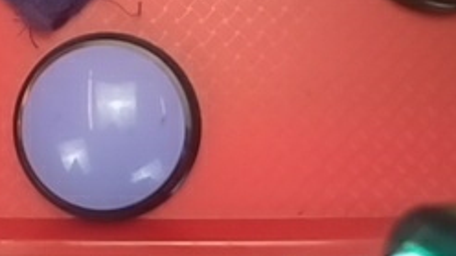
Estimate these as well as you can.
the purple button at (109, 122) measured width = 8 centimetres
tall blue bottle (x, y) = no tall blue bottle visible
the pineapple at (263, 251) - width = not in view
